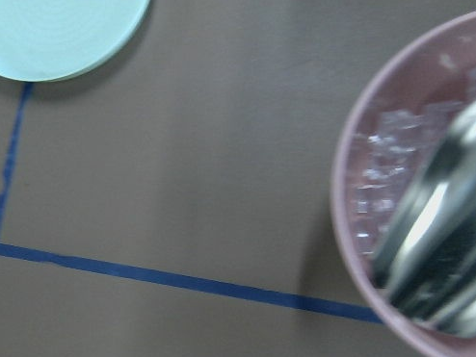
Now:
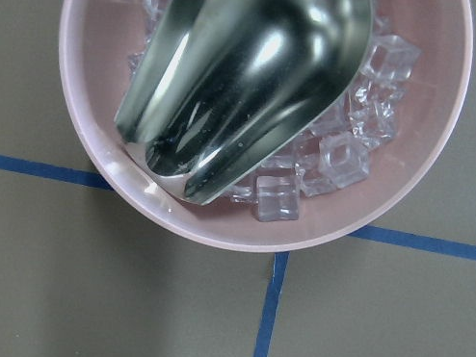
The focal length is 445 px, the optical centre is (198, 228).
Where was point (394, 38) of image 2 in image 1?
out of view
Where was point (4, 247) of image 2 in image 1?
out of view
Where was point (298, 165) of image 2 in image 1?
out of view
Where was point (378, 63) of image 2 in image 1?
out of view
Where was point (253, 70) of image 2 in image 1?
out of view
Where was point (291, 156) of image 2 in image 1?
out of view
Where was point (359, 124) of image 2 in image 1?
out of view
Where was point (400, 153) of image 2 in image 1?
out of view
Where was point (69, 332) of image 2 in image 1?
out of view
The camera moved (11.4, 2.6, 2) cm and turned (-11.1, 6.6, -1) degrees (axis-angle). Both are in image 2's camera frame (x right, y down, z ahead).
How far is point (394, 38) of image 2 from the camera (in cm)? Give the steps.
Same point in image 1: out of view, so can't triangulate
Depth ≈ 25.5 cm
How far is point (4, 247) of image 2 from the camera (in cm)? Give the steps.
Same point in image 1: out of view, so can't triangulate
Depth ≈ 32.9 cm
